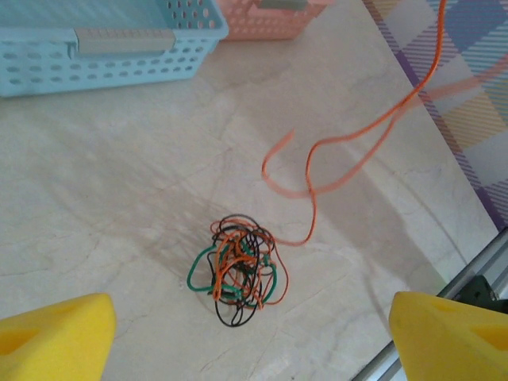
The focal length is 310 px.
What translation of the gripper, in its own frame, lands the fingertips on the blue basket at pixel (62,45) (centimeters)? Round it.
Move the gripper 14 cm to the left, 7 cm up and 19 cm forward.
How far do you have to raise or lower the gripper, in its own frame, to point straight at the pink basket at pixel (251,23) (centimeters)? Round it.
The TCP, moving up or down in the end effector's frame to center on the pink basket at pixel (251,23), needs to go 9 cm up.
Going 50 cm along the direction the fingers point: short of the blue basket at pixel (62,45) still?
no
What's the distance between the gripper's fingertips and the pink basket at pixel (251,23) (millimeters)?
It's 397 mm.
